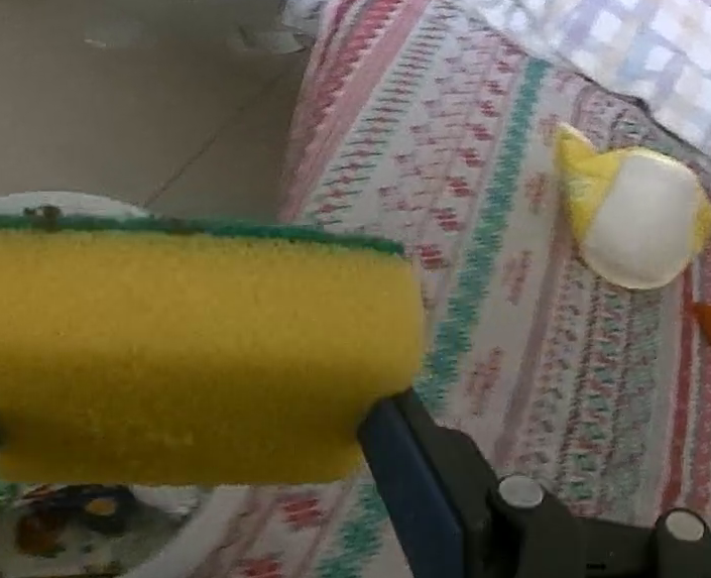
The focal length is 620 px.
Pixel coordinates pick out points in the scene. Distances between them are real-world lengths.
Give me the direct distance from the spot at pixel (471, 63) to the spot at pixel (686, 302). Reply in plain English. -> Best guess: 0.220 m.
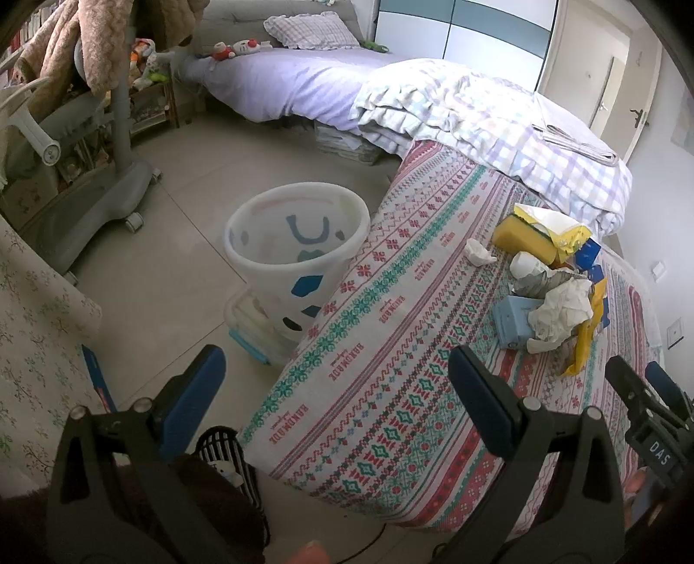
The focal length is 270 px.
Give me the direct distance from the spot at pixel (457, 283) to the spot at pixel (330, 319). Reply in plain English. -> Best guess: 0.152 m.
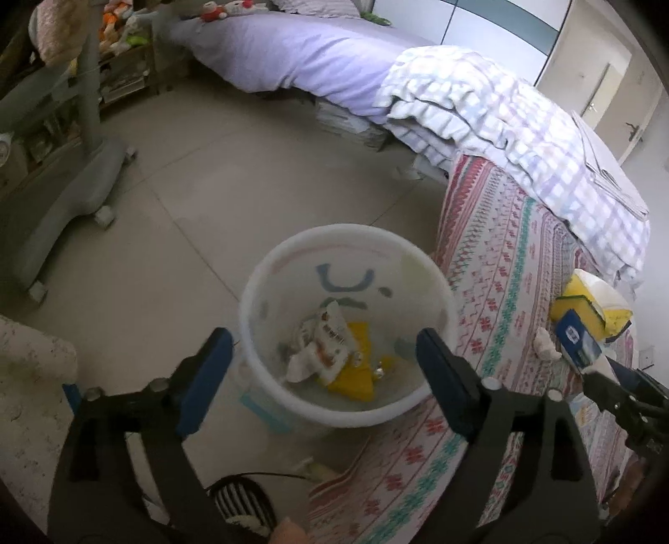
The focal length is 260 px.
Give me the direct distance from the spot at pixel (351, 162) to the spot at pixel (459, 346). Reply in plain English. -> Best guess: 0.718 m.
